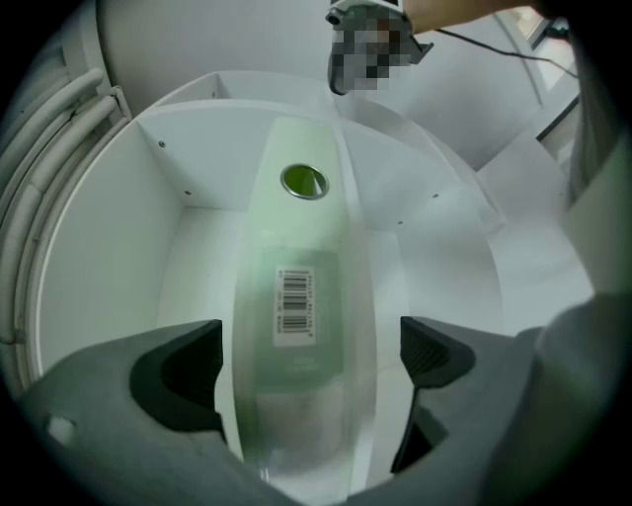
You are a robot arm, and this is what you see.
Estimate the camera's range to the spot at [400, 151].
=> ~8 in
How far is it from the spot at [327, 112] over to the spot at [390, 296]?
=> ~16 in
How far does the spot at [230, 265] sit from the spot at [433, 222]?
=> ~19 in
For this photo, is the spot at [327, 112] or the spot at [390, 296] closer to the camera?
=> the spot at [327, 112]
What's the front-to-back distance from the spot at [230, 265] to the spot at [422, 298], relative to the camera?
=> ~2 in
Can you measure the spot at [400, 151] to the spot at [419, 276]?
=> ~12 in
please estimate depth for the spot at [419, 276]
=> ~14 in
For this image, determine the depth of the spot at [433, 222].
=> ~13 in
